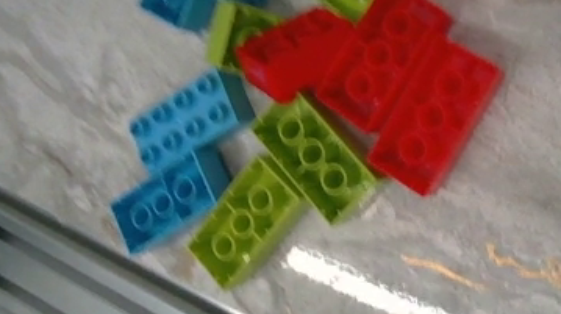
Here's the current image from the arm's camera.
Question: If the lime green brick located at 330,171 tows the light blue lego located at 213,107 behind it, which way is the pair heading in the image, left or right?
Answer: Right.

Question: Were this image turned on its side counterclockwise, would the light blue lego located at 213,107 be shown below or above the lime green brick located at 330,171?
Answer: Below.

